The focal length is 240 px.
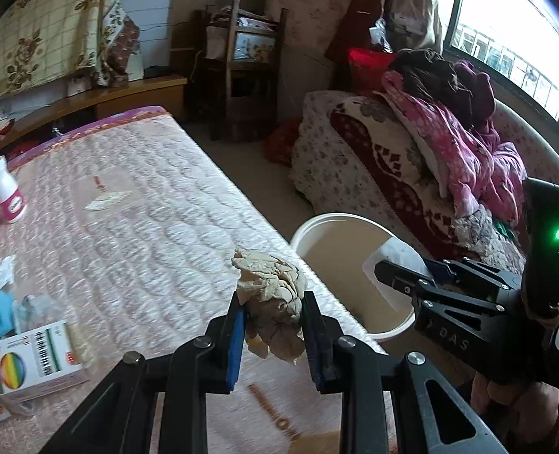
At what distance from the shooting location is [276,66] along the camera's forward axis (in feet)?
3.99

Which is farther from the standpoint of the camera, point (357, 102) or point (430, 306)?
point (357, 102)

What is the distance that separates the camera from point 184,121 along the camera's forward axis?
1.45 metres

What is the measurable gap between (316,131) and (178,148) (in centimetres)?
58.5

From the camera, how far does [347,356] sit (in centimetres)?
6.7

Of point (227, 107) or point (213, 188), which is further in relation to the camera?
point (227, 107)

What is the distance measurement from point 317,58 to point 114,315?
166.8cm

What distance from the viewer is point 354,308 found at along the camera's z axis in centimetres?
57.7

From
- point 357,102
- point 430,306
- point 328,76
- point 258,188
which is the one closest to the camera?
point 430,306

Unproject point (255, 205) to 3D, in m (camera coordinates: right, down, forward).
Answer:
(-0.102, -0.093, 0.996)

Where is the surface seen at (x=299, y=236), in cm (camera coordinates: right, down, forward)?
(3.4, 1.7, 40.3)

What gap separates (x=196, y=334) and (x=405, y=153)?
688mm

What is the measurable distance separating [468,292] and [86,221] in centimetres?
42.6

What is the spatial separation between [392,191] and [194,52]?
1525mm

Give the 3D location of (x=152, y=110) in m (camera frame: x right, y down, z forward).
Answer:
(-0.345, -0.327, 0.520)

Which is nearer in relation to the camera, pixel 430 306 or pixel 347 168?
pixel 430 306

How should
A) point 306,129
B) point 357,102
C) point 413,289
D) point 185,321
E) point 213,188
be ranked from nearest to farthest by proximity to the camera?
point 413,289 < point 185,321 < point 213,188 < point 357,102 < point 306,129

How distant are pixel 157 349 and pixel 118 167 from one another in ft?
1.03

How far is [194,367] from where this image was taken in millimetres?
58

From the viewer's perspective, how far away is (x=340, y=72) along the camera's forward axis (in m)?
1.26

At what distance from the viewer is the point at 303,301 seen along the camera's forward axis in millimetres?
111

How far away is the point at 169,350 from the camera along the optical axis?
16.0 cm

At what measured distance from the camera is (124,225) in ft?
0.79
